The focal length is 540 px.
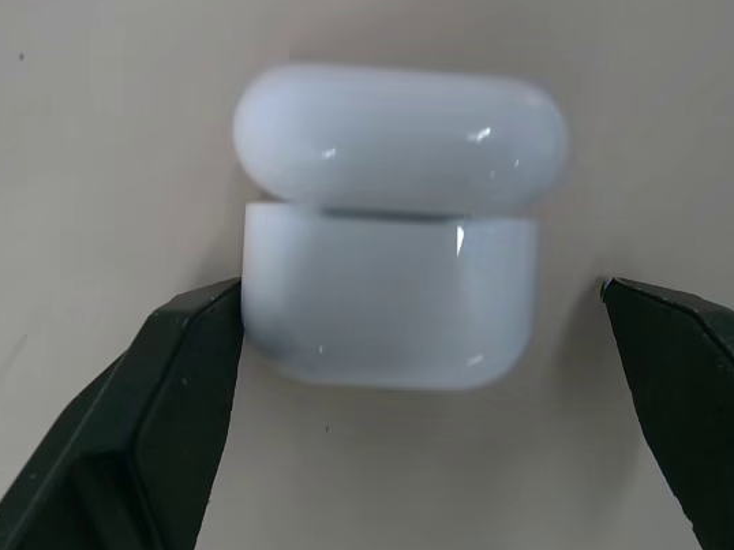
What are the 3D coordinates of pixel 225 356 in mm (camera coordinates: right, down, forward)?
(-22, 13, 83)

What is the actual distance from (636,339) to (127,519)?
78 millimetres

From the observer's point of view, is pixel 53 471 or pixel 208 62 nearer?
pixel 53 471

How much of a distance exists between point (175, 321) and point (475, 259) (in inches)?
1.73

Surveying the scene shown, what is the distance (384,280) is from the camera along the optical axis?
8.1 centimetres

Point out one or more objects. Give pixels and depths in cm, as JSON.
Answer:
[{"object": "white case", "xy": [390, 229], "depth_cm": 8.0}]

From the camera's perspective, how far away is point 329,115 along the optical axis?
0.249ft

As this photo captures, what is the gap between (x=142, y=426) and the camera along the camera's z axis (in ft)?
0.201

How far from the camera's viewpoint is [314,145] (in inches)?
3.02

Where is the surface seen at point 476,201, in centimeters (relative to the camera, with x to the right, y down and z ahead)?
(1.6, -1.1, 7.9)

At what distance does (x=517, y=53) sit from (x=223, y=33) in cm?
5.2

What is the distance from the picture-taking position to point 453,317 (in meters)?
0.083

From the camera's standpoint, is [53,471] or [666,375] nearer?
[53,471]

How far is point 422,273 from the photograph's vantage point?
81 mm

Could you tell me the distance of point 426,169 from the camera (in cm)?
7.7

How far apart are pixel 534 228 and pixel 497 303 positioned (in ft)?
0.045

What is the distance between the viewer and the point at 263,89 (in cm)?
7.9
